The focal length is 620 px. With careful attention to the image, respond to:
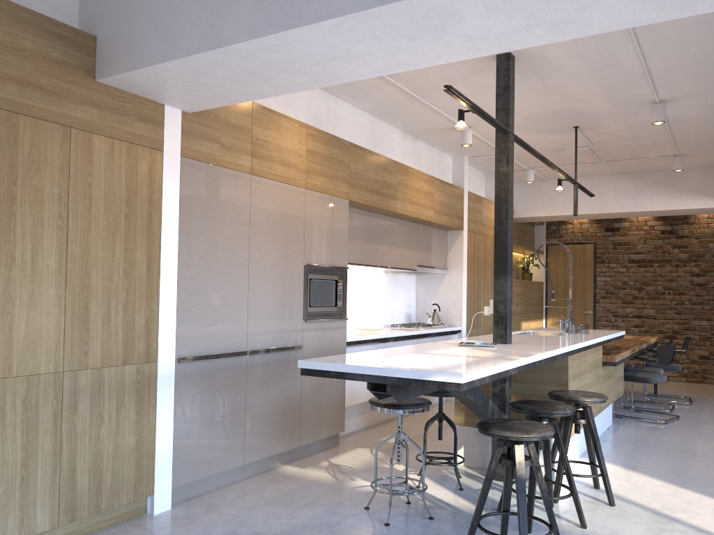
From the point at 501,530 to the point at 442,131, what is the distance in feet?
13.6

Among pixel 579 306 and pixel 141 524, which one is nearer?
pixel 141 524

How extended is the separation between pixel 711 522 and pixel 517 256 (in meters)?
6.87

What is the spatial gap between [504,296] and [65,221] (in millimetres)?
2675

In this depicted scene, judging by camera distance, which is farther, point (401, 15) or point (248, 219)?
point (248, 219)

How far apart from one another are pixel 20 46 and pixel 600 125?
4954 millimetres

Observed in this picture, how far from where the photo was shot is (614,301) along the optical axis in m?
9.74

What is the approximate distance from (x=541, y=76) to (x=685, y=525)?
3127 mm

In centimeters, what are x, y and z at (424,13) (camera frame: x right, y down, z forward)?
(25, -96, 226)

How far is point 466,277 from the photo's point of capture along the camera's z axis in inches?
287

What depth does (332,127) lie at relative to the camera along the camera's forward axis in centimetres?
512

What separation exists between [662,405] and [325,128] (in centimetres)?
509

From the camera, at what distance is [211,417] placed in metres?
3.73

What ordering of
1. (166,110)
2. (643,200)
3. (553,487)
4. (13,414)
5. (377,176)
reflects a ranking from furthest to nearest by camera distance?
(643,200) > (377,176) > (553,487) > (166,110) > (13,414)

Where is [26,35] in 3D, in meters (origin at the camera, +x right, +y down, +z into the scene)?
(-1.47, -1.08, 2.75)

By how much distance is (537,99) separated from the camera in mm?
5128

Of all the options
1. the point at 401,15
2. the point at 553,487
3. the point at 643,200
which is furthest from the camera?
the point at 643,200

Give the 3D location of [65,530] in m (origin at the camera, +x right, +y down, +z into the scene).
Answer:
(-1.40, 1.22, 2.97)

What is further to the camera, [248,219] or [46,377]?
[248,219]

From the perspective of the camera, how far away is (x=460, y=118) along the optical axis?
12.1ft

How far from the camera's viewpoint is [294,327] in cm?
443

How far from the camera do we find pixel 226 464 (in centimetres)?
384

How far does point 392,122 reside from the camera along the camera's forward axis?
19.3 ft
